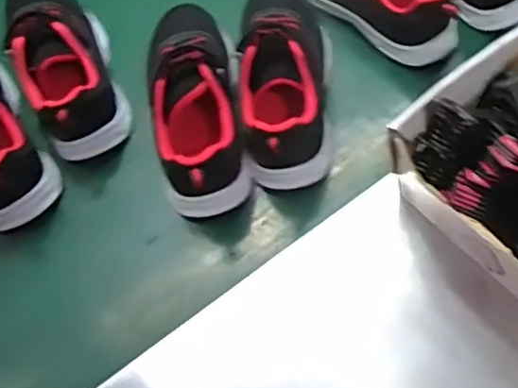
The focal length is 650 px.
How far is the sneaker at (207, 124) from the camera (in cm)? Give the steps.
Opposite edges: (176, 5), (215, 217)
Physical size across the view: about 20.6 cm
Size in pixels = sqrt((215 - 176)^2 + (217 - 5)^2) = 216 px
Depth = focal length * physical size / size in pixels = 650 * 20.6 / 216 = 62.0 cm
